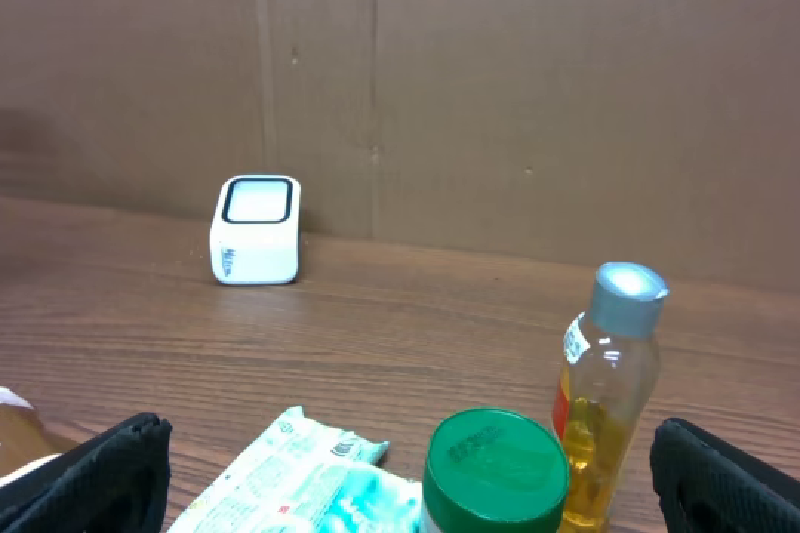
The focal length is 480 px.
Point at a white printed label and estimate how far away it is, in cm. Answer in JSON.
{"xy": [577, 345], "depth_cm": 22.9}
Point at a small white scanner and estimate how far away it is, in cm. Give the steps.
Position in the image: (254, 231)
Opposite edges: (211, 229), (298, 229)
Size in the image = 298 - 211 = 87 px
Real size ≈ 8.9 cm
Distance from the camera = focal length * real size / size in the image = 480 * 8.9 / 87 = 49.1 cm
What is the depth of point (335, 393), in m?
0.37
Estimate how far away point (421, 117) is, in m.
0.57
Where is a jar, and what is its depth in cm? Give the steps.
Position in the image: (497, 467)
Opposite edges: (425, 470), (568, 470)
Size in the image = 568 - 425 = 143 px
Real size ≈ 6.1 cm
Distance from the camera = focal length * real size / size in the image = 480 * 6.1 / 143 = 20.5 cm
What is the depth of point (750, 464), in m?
0.07
